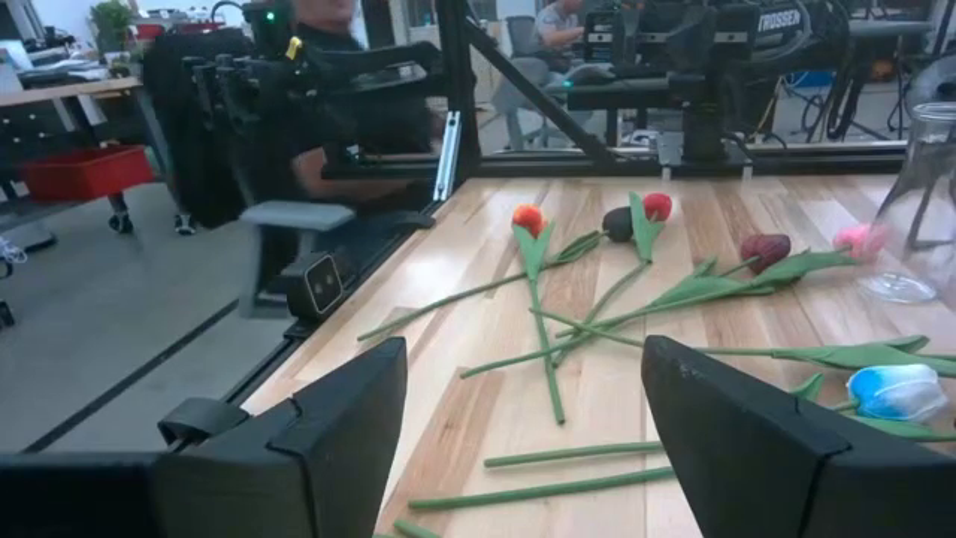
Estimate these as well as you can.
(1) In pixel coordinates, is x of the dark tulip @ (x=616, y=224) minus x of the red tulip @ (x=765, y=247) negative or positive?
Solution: negative
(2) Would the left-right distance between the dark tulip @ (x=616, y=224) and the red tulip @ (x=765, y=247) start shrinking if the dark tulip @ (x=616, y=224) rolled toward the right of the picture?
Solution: yes
